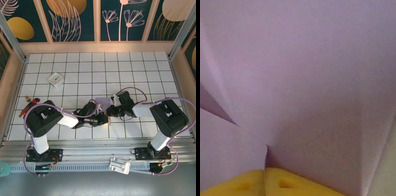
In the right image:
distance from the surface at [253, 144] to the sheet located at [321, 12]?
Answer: 47 mm
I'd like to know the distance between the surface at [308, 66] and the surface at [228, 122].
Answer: 38 mm
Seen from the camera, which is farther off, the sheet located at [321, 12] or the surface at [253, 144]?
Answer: the surface at [253, 144]
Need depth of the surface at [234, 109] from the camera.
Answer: 102 mm
